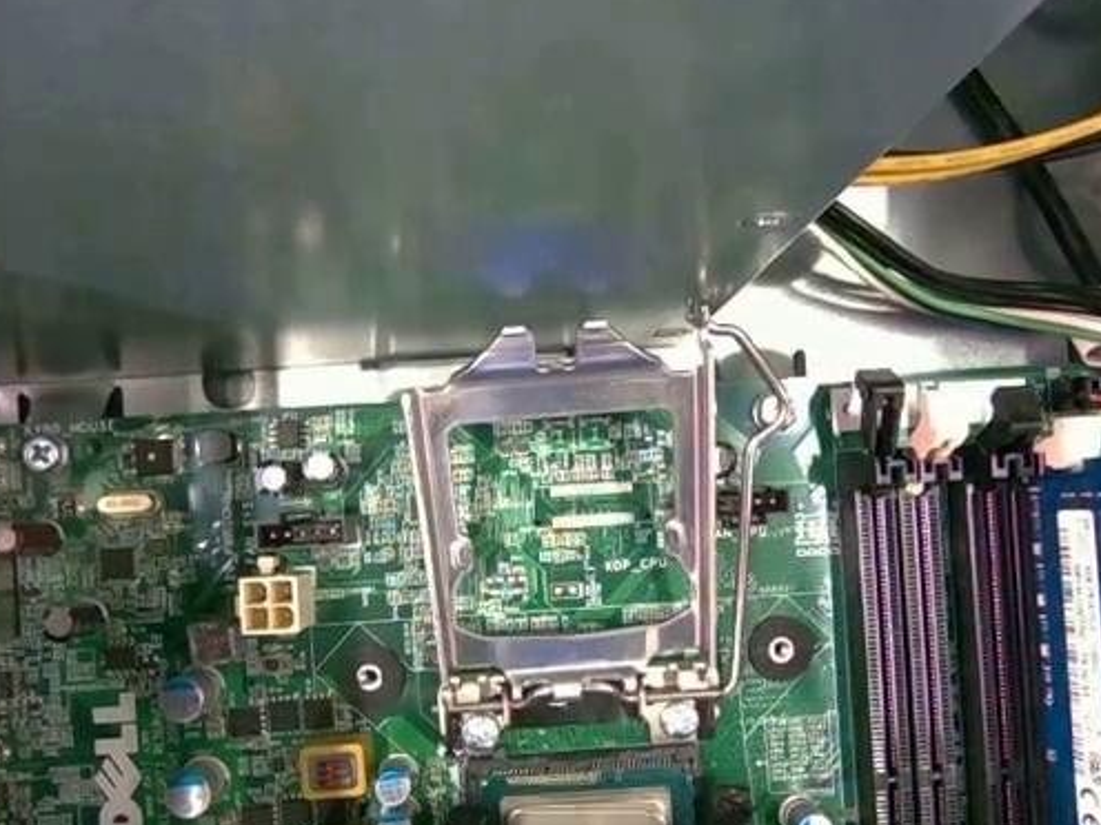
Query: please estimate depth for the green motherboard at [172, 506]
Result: Maybe 158 mm.
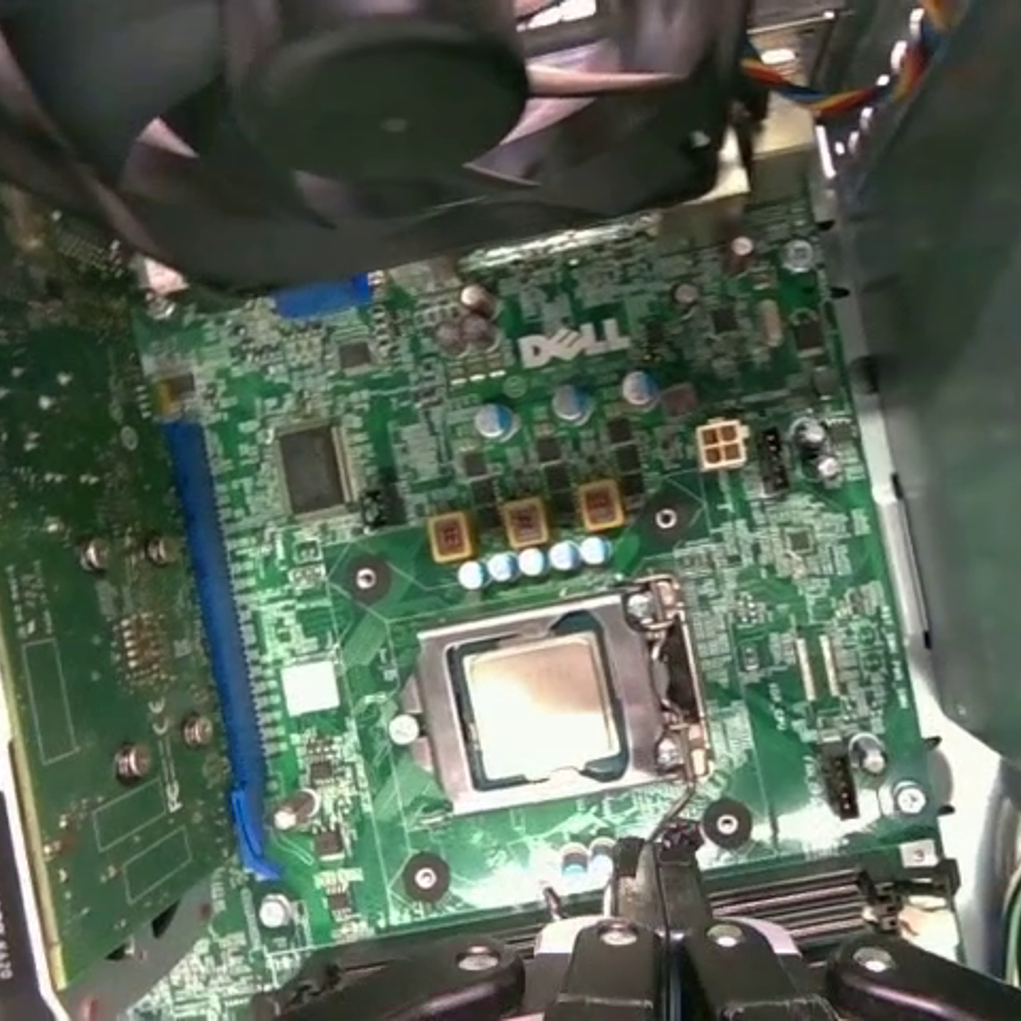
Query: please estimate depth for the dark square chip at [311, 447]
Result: Maybe 207 mm.
